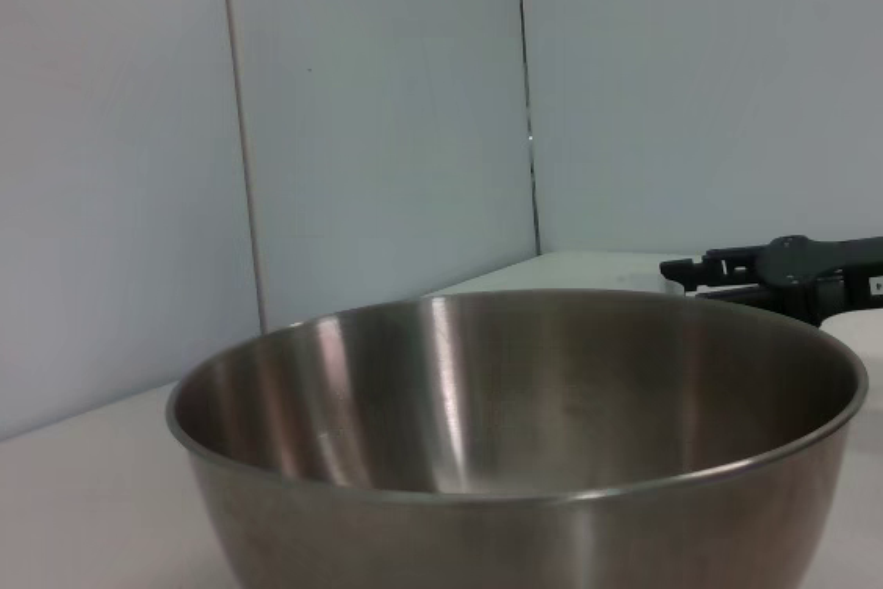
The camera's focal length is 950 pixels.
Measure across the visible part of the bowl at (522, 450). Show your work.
Real size ~ 19.0 cm
Edge pixels: (176, 439), (846, 439)
Apparent size = 846 - 176 = 670 px
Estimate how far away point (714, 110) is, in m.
0.850
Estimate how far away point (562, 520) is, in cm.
22.9
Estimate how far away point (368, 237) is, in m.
0.796
